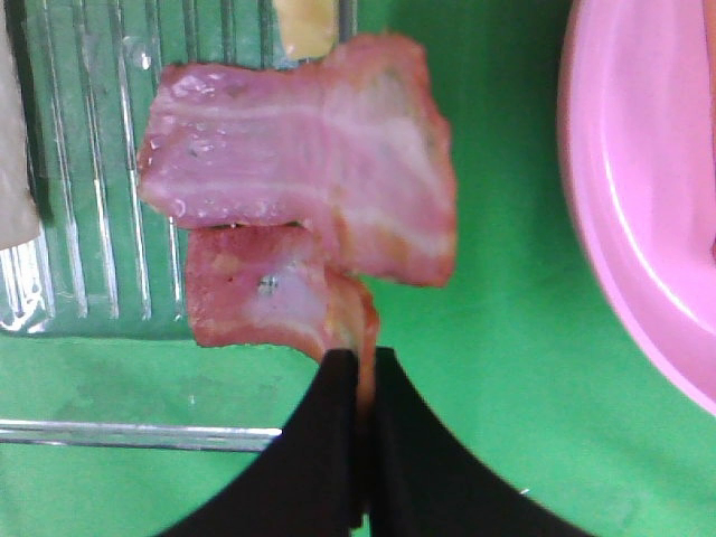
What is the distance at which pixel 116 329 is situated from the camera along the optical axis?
0.624 feet

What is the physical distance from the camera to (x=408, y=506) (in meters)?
0.064

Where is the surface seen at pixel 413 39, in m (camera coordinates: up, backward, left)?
(0.059, -0.161, -0.017)

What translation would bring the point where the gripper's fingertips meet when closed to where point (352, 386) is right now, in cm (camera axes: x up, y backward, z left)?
(0.6, 2.1, 0.0)

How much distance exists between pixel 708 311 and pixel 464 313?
74 millimetres

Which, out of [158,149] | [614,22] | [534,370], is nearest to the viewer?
[614,22]

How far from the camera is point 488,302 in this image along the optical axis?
182 mm

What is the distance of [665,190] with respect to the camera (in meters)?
0.165

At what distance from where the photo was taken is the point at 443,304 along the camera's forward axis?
18.3 cm

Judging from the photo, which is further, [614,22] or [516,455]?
[516,455]

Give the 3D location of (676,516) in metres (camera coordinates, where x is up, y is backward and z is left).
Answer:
(-0.099, -0.202, -0.116)

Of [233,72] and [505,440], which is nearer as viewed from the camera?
[233,72]

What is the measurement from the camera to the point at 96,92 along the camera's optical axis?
6.64 inches

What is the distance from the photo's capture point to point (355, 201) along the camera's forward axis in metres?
0.105

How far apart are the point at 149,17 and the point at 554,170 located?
12.9 cm

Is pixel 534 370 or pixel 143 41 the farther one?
pixel 534 370

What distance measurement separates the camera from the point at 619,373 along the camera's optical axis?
0.187m

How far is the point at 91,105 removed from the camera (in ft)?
0.558

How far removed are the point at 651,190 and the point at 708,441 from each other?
95 millimetres

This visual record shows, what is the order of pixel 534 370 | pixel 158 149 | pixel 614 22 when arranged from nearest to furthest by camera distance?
pixel 614 22, pixel 158 149, pixel 534 370

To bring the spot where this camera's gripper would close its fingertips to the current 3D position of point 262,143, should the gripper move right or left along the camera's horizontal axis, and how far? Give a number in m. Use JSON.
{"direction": "left", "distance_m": 0.027}

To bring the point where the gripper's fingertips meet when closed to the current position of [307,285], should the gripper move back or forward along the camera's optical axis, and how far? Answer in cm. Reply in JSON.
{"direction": "forward", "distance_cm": 5.6}

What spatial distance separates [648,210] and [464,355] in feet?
0.238

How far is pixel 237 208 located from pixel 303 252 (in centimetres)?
2.4

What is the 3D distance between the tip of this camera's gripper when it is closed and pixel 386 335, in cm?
6.7

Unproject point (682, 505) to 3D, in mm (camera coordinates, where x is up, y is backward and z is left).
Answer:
(-94, -200, -118)
